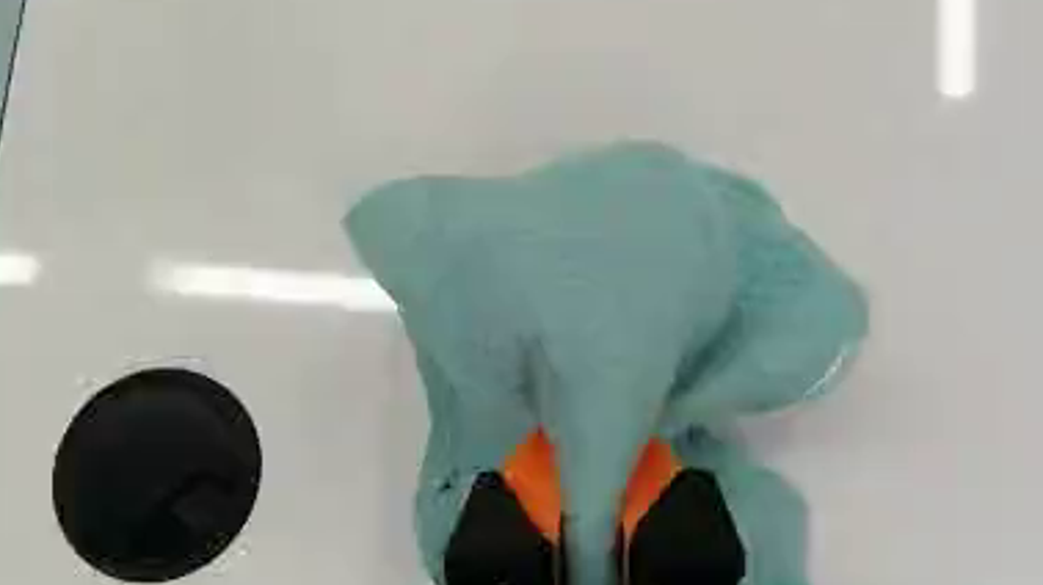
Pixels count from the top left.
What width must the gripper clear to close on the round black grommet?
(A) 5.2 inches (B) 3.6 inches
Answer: (B) 3.6 inches
